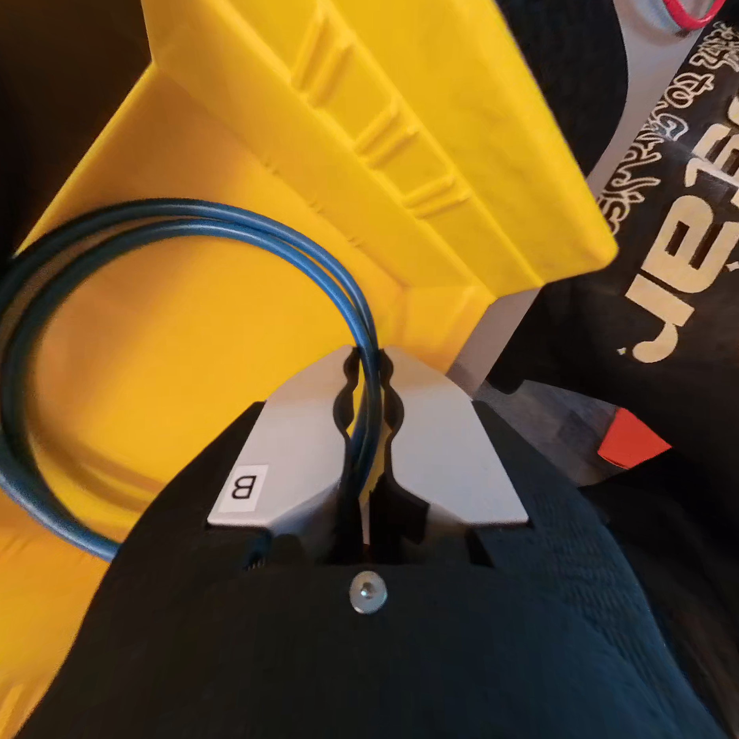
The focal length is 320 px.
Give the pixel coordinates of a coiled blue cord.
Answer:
(279, 244)

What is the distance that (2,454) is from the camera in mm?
110

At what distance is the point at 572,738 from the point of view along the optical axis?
36 mm

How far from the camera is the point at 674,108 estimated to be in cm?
26.4

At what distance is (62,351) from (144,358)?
2.6cm

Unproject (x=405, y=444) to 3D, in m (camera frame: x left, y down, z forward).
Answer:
(-0.009, 0.019, 0.080)

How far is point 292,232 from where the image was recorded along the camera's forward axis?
134mm

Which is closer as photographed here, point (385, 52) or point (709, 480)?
point (385, 52)

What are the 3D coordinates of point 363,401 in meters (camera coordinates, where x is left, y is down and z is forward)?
(0.003, 0.014, 0.141)

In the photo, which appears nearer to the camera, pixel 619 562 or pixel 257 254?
pixel 619 562

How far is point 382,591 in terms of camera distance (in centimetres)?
5.0

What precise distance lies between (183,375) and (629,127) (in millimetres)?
333

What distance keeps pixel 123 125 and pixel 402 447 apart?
0.15 meters

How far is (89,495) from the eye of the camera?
0.14 meters

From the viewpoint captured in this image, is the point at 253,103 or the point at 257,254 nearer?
the point at 253,103

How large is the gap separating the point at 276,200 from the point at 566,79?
173 mm

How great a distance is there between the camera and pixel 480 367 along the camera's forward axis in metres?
0.22

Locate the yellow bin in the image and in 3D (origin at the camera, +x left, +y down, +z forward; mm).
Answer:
[402,129], at (-9, -66, 89)

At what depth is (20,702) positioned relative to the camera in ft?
0.30
